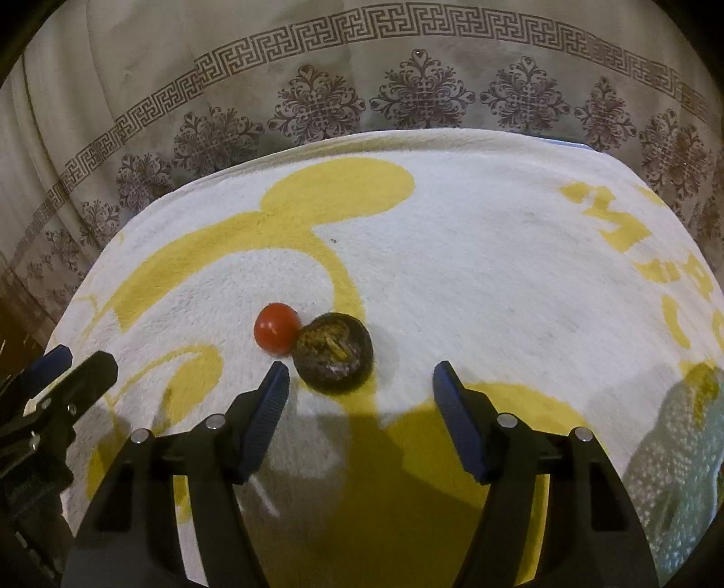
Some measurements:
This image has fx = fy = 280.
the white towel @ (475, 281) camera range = 0.149 meters
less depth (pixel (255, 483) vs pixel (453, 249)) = pixel (255, 483)
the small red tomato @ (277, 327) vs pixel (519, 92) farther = pixel (519, 92)
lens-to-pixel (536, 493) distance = 0.077 meters
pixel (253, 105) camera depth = 0.303 meters
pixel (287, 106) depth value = 0.318 meters
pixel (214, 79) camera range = 0.251 meters
